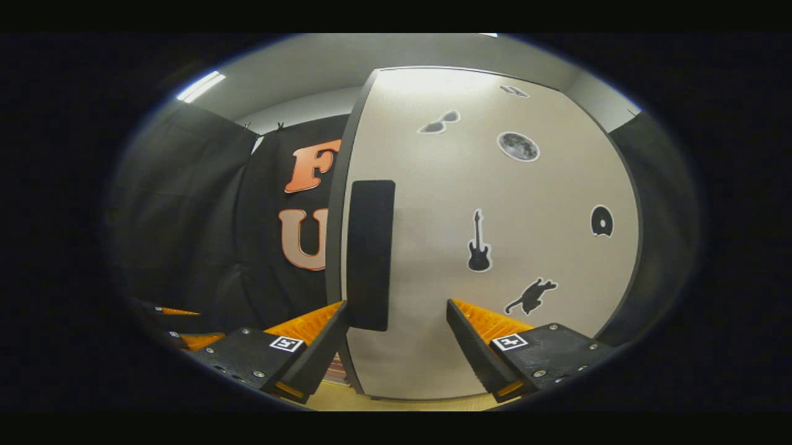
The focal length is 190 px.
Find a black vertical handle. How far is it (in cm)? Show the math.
Location: (369, 254)
Opposite edges: (346, 254), (391, 256)
Size in pixels = √((391 - 346)² + (256 - 254)²) = 45 px
Physical size ≈ 3.6 cm
Depth = focal length × physical size / size in pixels = 190 × 3.6 / 45 = 15.2 cm
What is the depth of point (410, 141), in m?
0.197
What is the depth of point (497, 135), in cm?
17.7
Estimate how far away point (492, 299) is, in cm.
16.6
